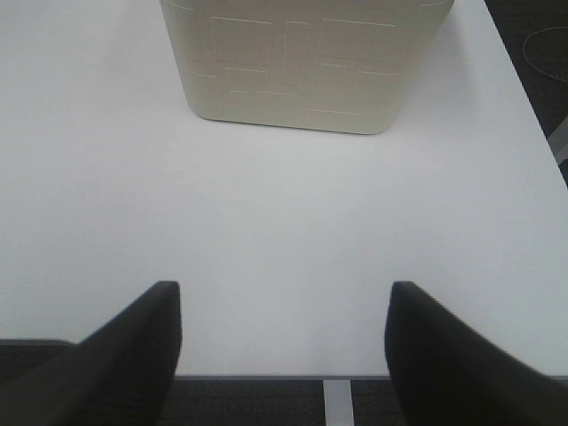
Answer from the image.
How far is pixel (388, 204) from the beige basket at (306, 62) (inches)?

5.9 in.

How far is pixel (300, 299) from pixel (444, 224) (inches)?

6.0 in.

How far is pixel (524, 177) from pixel (526, 222) (inches)?

2.1 in.

How far is pixel (483, 328) from pixel (6, 222) (inches)?

16.1 in.

depth from camera for the beige basket at (306, 62)
Measure in inches.

14.7 in.

